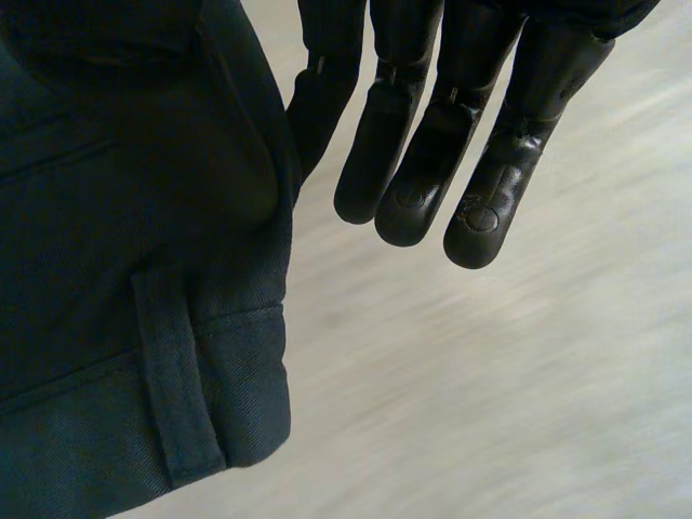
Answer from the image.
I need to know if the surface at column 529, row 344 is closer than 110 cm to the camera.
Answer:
yes
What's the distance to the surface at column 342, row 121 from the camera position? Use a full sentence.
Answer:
Seen from the camera, the surface at column 342, row 121 lies at a depth of 58.9 cm.
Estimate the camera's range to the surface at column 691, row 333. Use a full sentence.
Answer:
The distance between the lens and the surface at column 691, row 333 is 53.4 cm.
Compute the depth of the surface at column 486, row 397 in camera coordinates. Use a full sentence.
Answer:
The z-distance from the camera to the surface at column 486, row 397 is 52.3 cm.
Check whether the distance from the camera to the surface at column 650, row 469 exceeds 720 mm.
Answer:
no
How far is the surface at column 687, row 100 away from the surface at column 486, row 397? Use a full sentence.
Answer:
Measured point to point, the surface at column 687, row 100 and the surface at column 486, row 397 are 49.7 cm apart.
